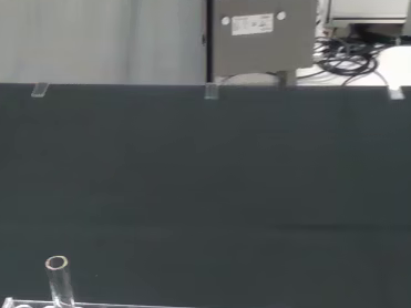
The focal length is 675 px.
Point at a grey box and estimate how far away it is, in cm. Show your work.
Pixel: (264, 19)
Opposite edges: (215, 22), (315, 24)
Size in the image = √((315 − 215)² + (24 − 22)²) = 100 px
Real size ≈ 33.7 cm
Depth = focal length × real size / size in the image = 675 × 33.7 / 100 = 227.5 cm
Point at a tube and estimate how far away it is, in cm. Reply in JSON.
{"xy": [62, 292], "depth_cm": 53.5}
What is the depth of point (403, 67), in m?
2.719
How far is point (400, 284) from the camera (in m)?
0.710
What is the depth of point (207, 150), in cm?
90.2
